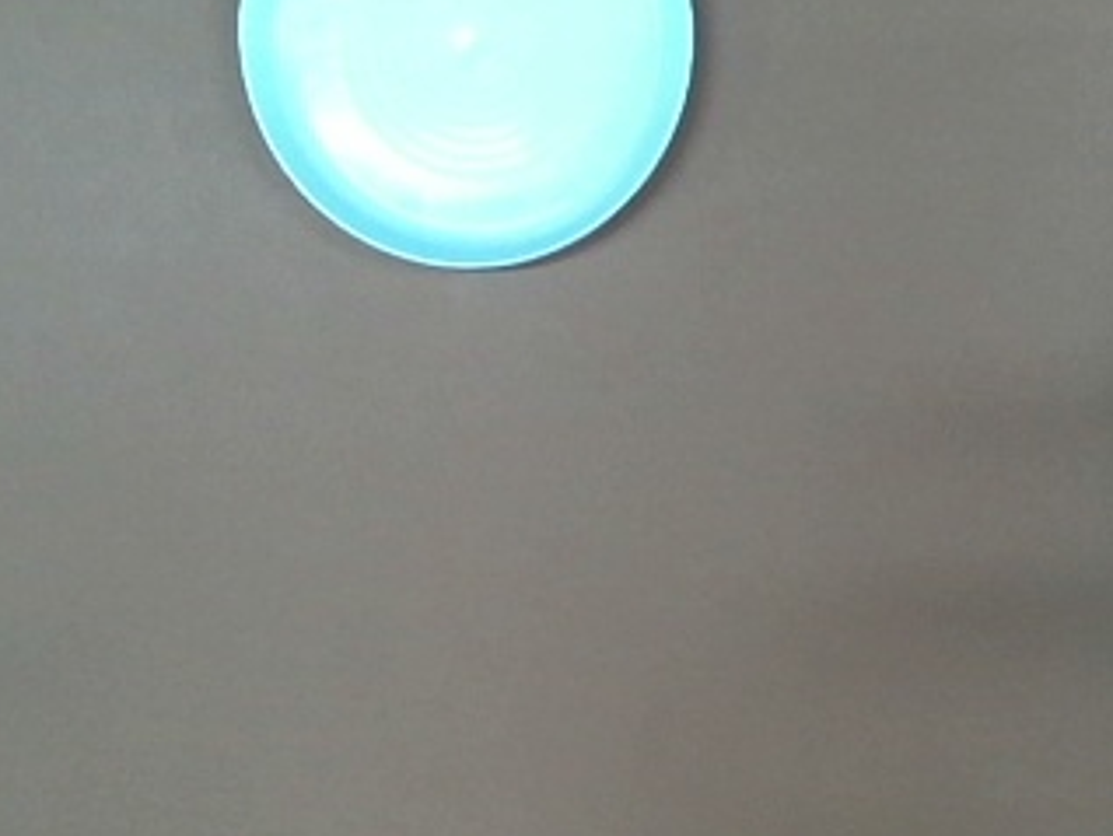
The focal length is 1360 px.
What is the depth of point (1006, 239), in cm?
57.7
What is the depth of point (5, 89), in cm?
56.9
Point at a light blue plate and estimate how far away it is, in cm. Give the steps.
Pixel: (463, 33)
Endpoints: (239, 33), (691, 33)
Apparent size = 691 - 239 = 452 px
True size ≈ 18.4 cm
Distance = focal length × true size / apparent size = 1360 × 18.4 / 452 = 55.4 cm
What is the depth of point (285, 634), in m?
0.606
